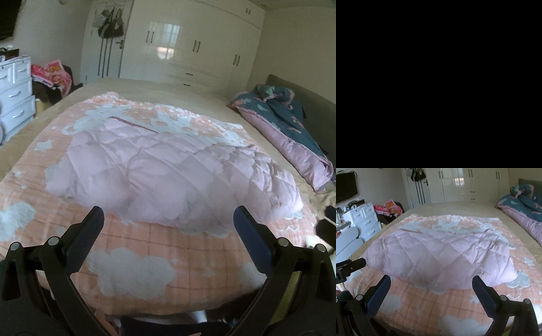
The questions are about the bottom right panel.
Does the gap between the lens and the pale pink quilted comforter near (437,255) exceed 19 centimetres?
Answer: yes
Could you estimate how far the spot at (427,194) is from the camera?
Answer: 297.0 centimetres
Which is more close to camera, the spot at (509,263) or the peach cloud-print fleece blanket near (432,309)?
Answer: the spot at (509,263)
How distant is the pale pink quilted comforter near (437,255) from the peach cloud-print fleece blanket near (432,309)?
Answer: 17.1 centimetres
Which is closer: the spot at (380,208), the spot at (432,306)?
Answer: the spot at (432,306)
